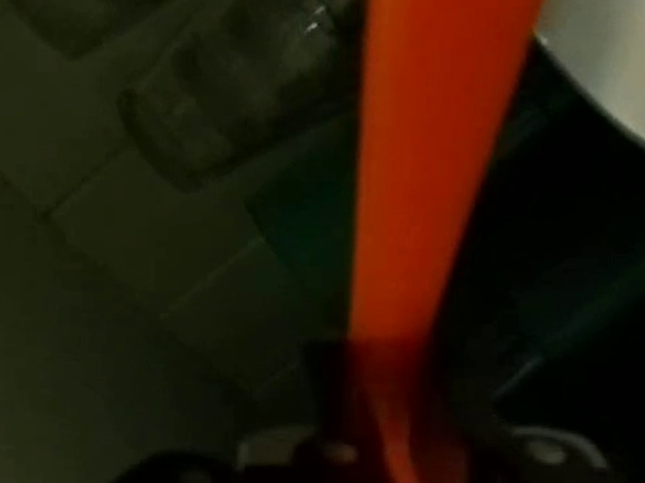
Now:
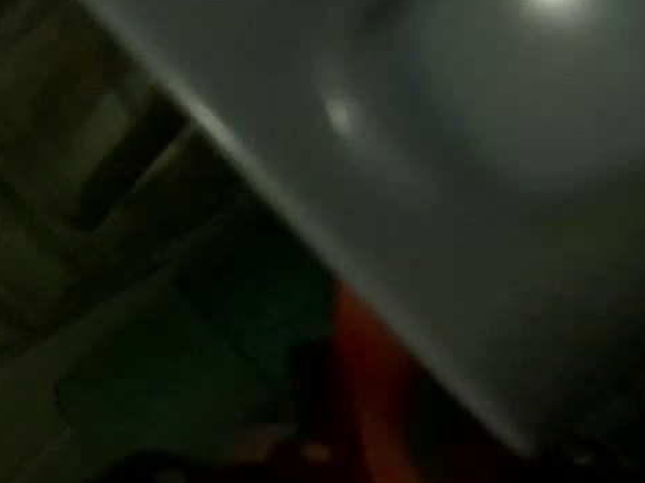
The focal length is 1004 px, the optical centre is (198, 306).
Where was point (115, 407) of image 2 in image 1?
[295, 220]
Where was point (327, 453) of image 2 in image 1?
on the gripper
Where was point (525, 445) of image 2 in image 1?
on the gripper
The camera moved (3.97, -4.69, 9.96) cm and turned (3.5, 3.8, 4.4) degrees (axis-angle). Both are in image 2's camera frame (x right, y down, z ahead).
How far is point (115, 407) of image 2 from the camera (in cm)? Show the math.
In image 1: (295, 220)
Lens distortion: small
With the camera's turn undone = (295, 220) rotated by (-3.5, -3.8, -4.4) degrees = (223, 277)
Shift in y = 277 - 407 = -130 px
Pixels from centre = 277 - 306 = -29 px
Depth = (focal length · move down - pixels from centre · move ahead) / shift = (1004 · (-4.69) - (-29) · 9.96) / (-130) = (-4708.76 - (-288.84)) / (-130) = -4419.92 / (-130) = 34.0 cm
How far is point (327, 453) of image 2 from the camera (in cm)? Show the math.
In image 1: it moves with the camera, so can't triangulate
Depth ≈ 12.8 cm
